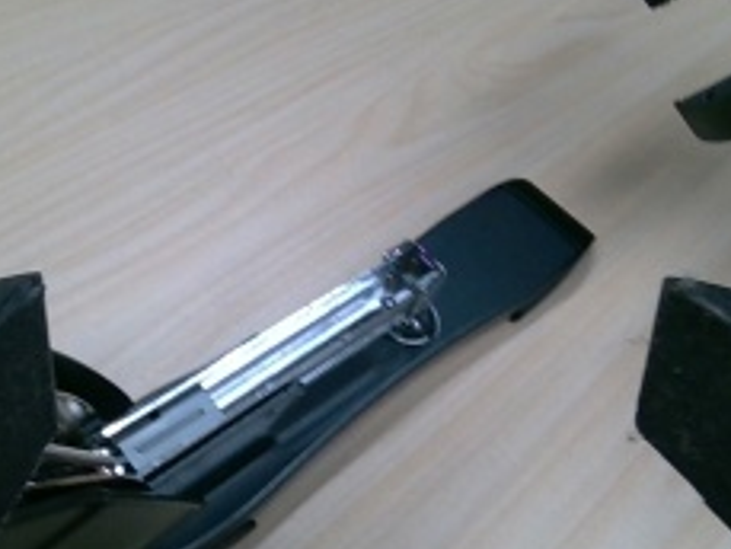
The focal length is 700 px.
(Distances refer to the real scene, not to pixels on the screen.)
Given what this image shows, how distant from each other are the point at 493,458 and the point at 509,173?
144 mm

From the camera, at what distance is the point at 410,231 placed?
11.74 inches

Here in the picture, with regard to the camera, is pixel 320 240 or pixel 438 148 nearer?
pixel 320 240

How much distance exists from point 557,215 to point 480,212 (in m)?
0.03

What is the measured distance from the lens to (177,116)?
0.31 meters

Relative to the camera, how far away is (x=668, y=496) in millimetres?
249

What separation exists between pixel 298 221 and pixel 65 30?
0.16 m

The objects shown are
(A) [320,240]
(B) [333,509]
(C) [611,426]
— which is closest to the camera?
(B) [333,509]

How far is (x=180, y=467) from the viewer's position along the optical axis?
0.588ft

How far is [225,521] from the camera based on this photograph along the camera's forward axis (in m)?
0.20

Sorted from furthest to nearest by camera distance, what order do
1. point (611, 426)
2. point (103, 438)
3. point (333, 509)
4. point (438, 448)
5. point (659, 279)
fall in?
point (659, 279) → point (611, 426) → point (438, 448) → point (333, 509) → point (103, 438)

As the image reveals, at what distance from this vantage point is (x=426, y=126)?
0.34m

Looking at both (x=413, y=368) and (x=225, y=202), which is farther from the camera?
(x=225, y=202)

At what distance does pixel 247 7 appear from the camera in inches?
14.53

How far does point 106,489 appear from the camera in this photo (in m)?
0.13

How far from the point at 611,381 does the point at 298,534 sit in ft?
0.45

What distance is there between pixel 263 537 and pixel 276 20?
0.27 m

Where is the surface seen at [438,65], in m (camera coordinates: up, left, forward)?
(0.108, -0.037, 0.371)

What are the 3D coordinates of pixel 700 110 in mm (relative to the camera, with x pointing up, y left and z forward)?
(60, -122, 270)

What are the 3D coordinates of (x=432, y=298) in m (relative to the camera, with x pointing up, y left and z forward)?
(-0.009, -0.024, 0.259)

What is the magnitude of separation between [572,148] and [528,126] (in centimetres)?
2.4

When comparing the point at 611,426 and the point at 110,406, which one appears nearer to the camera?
the point at 110,406

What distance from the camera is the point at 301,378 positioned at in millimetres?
204
